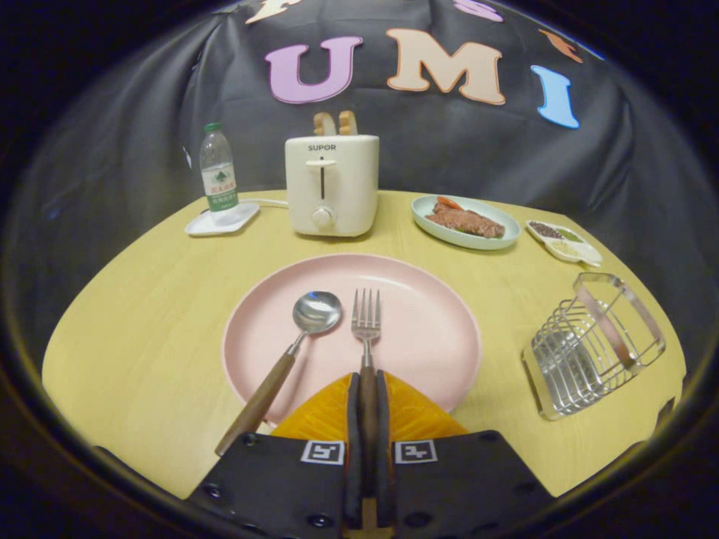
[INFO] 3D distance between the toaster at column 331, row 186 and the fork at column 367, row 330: 219 millimeters
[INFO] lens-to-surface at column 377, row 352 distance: 190 millimeters
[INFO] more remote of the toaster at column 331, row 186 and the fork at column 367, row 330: The toaster
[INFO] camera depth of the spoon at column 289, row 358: 161 millimeters
